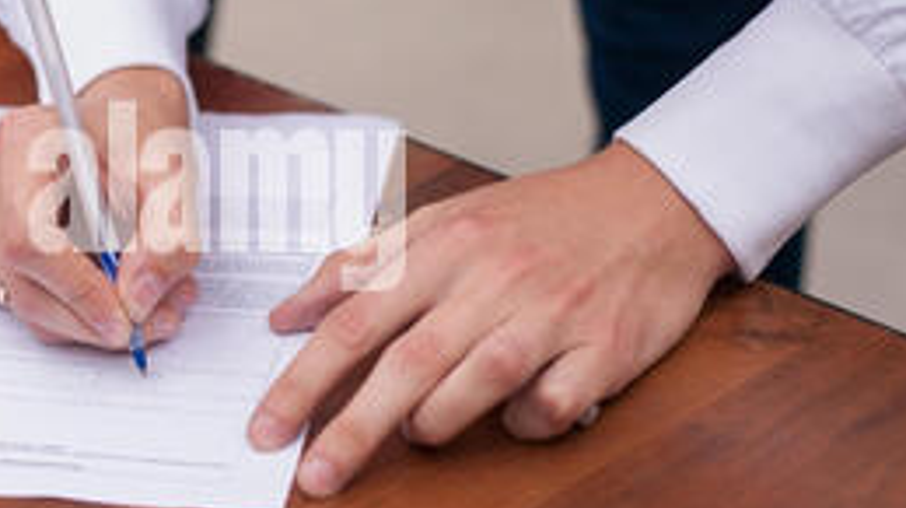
Width of the shirt cuff seen at (774, 127) greater than 47 mm?
Answer:
yes
Checking: how far is the blue pen seen at (78, 148) from my camera right now? Give it in mm.
Answer:
964 mm
Quick check: how far is the blue pen seen at (78, 148) from the shirt cuff seen at (774, 127)? Give it in mm.
Answer:
248 mm
What's the camera's distance to the shirt cuff seen at (774, 127)? Give it in mm.
Answer:
953 mm
Tell me the distance from the viewpoint to the white paper form seen at (1, 387). Give it in mm.
Answer:
940 mm
